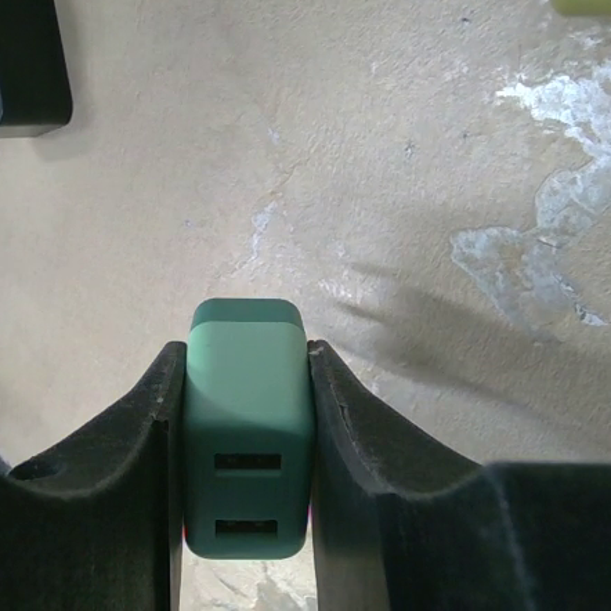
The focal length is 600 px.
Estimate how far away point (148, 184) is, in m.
0.231
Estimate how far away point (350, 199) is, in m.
0.168
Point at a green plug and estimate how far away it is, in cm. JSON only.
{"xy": [246, 418], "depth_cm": 10.9}
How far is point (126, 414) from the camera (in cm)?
9.6
